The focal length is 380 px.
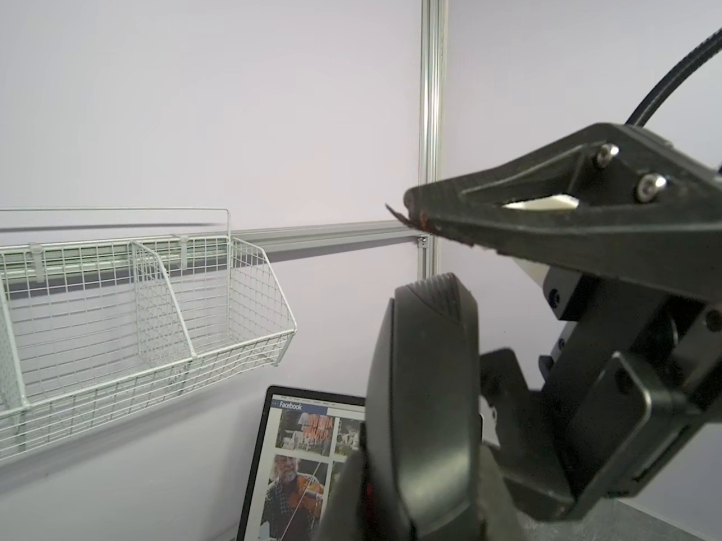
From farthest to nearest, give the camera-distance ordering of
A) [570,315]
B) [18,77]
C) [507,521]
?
[18,77] > [570,315] > [507,521]

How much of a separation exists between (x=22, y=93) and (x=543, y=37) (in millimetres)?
721

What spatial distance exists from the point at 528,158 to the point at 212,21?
21.24 inches

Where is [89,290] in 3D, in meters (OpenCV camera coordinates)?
(-0.290, 0.019, 0.454)

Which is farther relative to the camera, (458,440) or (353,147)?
(353,147)

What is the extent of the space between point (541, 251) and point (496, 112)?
724 mm

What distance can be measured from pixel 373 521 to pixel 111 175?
0.49 metres

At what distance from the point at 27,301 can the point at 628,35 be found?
0.84m

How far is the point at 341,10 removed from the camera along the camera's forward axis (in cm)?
63.7

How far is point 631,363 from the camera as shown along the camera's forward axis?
0.339 ft

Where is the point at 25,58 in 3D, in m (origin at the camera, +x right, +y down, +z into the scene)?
(-0.314, -0.190, 0.399)

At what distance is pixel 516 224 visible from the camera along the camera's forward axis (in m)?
0.09

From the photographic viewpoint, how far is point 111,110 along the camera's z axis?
0.45 m

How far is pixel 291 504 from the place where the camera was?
50.9 cm

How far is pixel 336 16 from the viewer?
0.63 meters

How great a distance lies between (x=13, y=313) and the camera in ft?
1.37

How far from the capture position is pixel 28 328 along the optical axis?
42.8cm

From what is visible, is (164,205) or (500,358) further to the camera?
(164,205)

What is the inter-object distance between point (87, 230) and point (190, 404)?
0.816 feet

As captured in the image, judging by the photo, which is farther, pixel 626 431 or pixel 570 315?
pixel 570 315

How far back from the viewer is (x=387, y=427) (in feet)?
0.22

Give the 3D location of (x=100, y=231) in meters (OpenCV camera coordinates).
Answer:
(-0.275, -0.040, 0.446)

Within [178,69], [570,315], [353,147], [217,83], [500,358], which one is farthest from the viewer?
[353,147]
